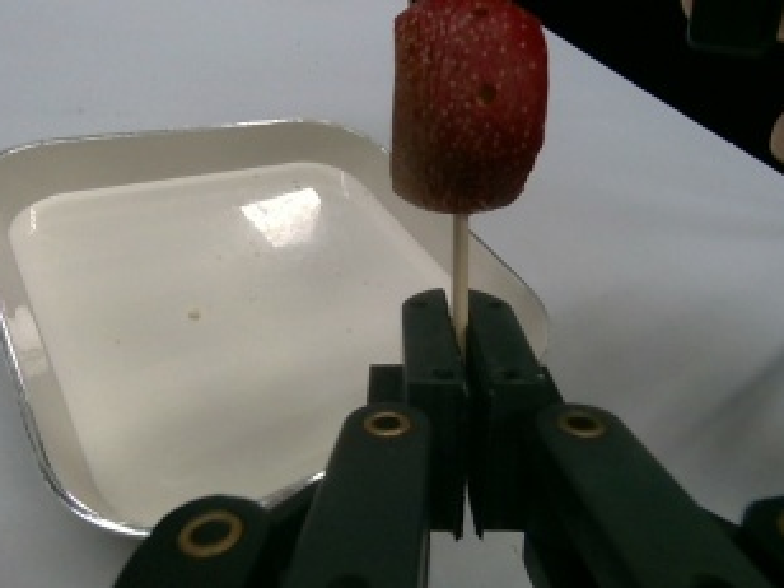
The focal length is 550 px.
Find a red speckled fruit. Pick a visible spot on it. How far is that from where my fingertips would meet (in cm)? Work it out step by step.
Where the fingertips would meet: pixel (442, 342), depth ≈ 11.4 cm
Red speckled fruit: pixel (472, 52), depth ≈ 7.7 cm
Forward = object depth - fingertip depth = 7.7 - 11.4 = -3.7 cm
Right of the fingertips ≈ 0.1 cm
Down from the fingertips ≈ -4.3 cm
Distance = sqrt(forward^2 + right^2 + down^2) = sqrt((-3.7)^2 + 0.1^2 + (-4.3)^2) = 5.7 cm
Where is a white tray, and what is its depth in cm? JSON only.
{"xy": [204, 258], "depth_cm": 18.9}
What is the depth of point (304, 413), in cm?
15.6
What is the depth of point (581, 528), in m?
0.06
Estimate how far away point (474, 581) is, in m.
0.14
